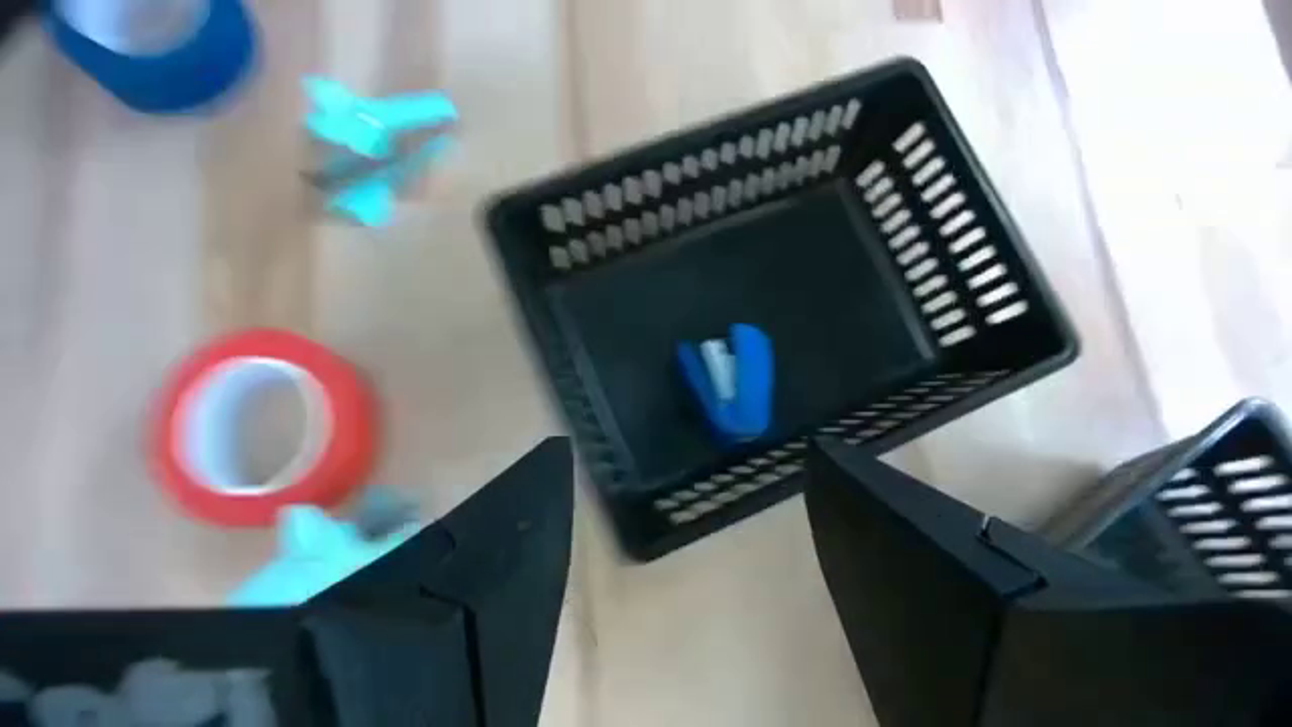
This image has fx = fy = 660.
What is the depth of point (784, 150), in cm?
23.2
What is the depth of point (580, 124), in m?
0.264
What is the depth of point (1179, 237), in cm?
27.7
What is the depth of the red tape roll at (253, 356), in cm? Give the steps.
Real size ≈ 6.0 cm
Edges: (262, 330), (262, 526)
Size in pixels = 526 - 330 = 196 px
Depth = focal length · real size / size in pixels = 660 · 6.0 / 196 = 20.2 cm
